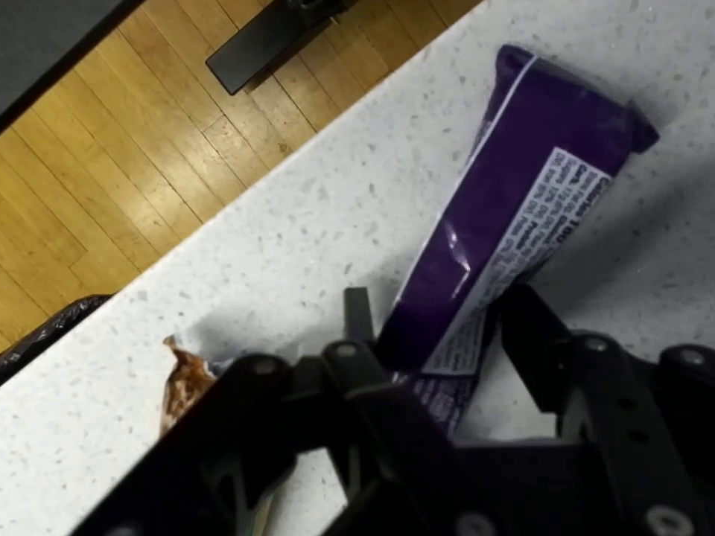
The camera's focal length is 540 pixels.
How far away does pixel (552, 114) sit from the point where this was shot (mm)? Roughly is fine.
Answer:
132 mm from the camera.
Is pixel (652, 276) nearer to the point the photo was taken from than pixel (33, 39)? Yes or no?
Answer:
Yes.
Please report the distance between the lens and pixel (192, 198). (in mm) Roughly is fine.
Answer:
Pixel (192, 198) sits about 1049 mm away.
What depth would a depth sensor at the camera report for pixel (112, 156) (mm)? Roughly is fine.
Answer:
Somewhere near 1029 mm.
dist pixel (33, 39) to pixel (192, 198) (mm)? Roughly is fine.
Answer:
Just about 862 mm.
